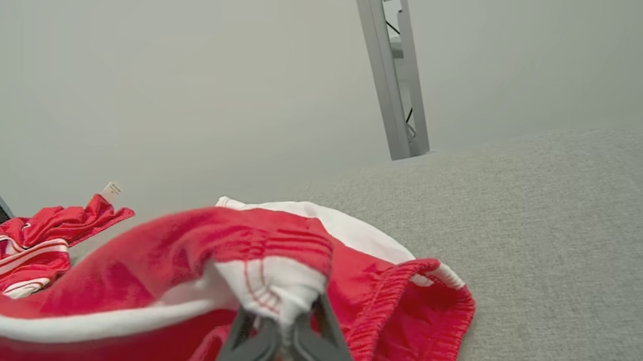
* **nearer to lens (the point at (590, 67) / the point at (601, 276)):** The point at (601, 276)
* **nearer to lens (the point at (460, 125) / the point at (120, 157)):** The point at (460, 125)
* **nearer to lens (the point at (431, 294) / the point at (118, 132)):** The point at (431, 294)
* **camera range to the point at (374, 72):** 70cm
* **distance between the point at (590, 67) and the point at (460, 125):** 19cm
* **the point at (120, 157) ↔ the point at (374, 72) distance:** 55cm
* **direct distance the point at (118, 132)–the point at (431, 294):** 79cm
